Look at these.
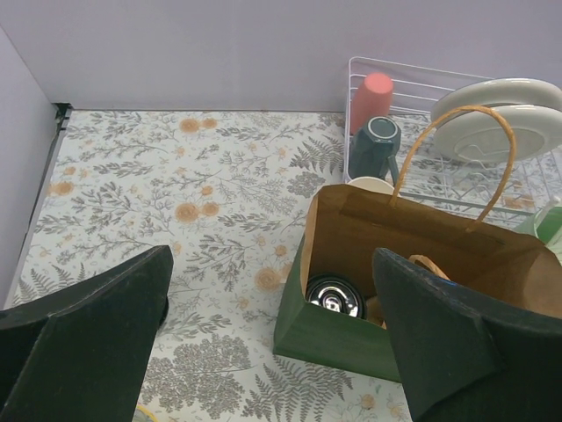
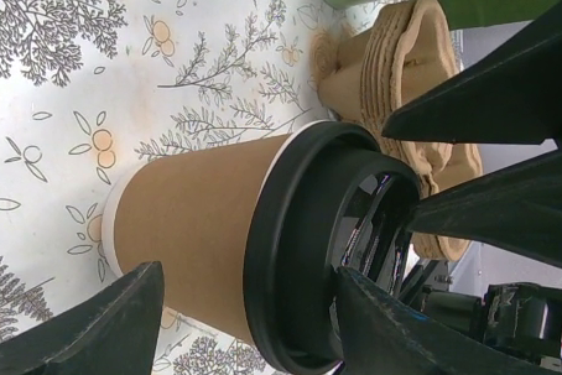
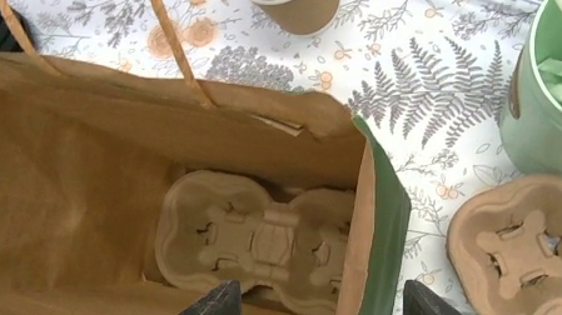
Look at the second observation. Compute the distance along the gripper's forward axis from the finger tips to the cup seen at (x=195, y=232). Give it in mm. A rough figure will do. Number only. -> 15
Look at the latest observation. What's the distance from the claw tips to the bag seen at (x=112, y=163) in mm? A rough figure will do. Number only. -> 265
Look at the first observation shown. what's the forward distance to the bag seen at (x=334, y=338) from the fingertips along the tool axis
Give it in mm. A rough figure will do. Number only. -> 34
